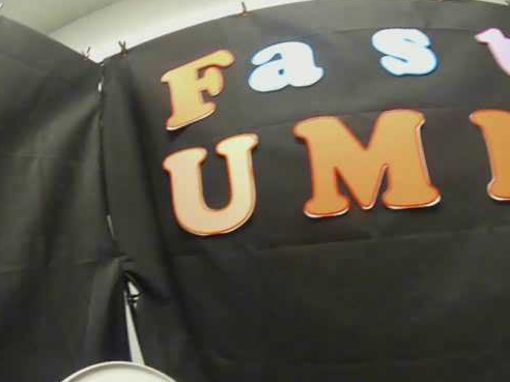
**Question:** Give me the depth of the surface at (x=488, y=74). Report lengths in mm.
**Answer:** ~794 millimeters

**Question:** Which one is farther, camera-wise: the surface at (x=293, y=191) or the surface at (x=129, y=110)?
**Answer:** the surface at (x=129, y=110)

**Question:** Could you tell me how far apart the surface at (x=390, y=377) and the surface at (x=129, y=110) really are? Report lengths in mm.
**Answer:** ~1332 millimeters

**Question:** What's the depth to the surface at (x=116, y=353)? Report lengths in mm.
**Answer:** ~912 millimeters

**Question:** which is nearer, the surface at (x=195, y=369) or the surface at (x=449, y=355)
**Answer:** the surface at (x=449, y=355)

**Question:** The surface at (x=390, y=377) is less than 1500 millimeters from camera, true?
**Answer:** yes

